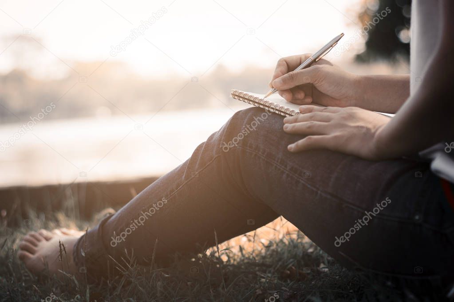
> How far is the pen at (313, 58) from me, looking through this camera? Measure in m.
0.862m
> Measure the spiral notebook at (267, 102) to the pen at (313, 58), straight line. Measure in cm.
14.3cm
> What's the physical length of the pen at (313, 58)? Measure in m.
0.144m
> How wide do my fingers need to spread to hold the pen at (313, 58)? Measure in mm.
11mm
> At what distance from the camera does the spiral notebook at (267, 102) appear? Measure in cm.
76.0cm
